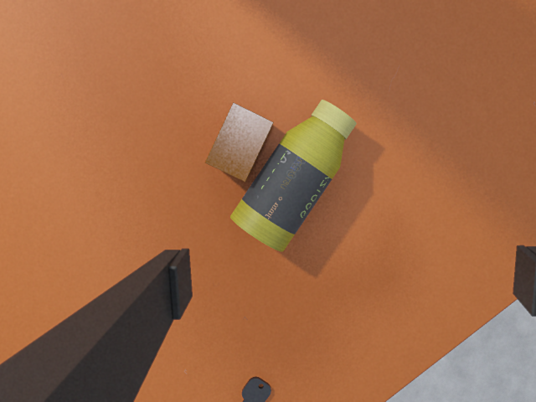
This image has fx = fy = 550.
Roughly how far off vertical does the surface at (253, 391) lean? 90 degrees.
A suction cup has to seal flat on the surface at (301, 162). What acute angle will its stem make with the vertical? 12 degrees.
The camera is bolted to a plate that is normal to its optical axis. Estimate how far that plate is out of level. 6 degrees.
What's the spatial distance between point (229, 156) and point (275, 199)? 4.2 centimeters.
